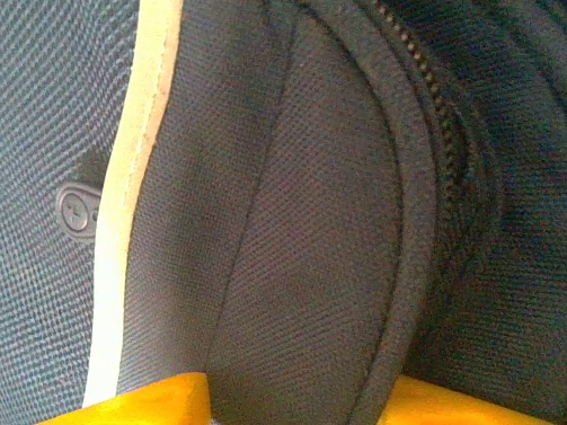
the surface at (x=56, y=129) depth value: 9.1 cm.
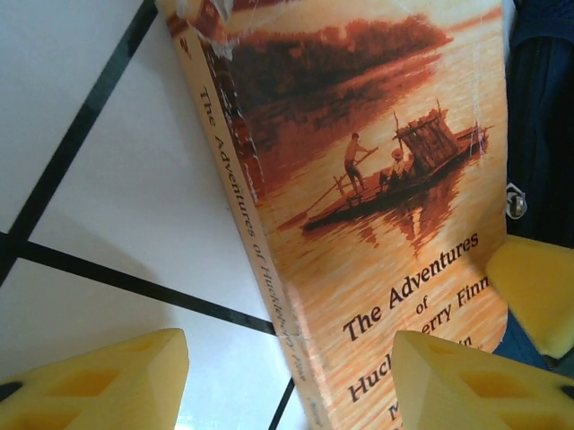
the surface at (x=108, y=227) depth value: 8.8 cm.
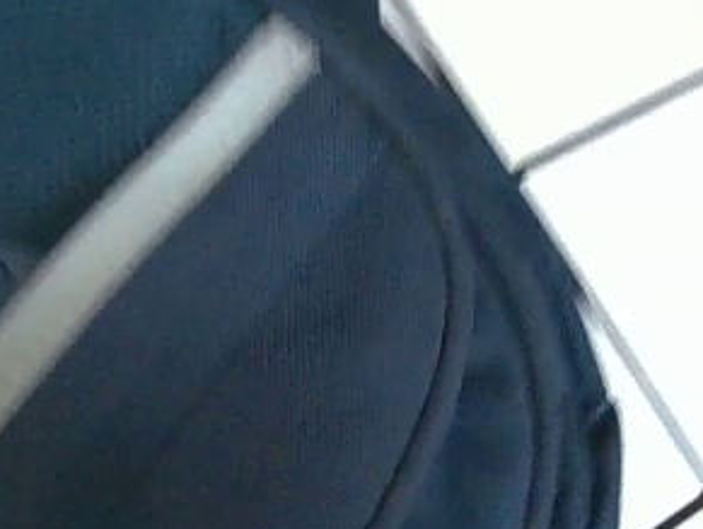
the surface at (x=124, y=414) depth value: 13.0 cm.
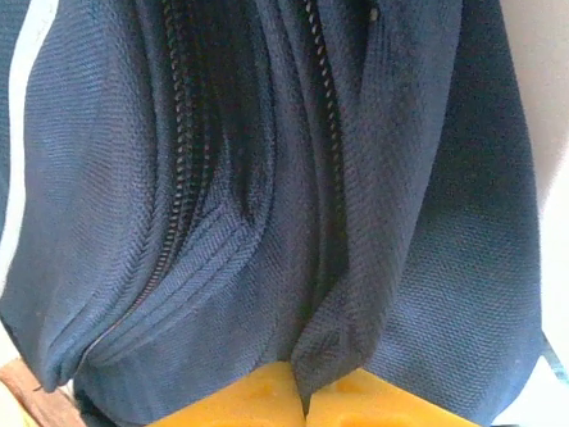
the surface at (x=418, y=351) depth value: 11.3 cm.
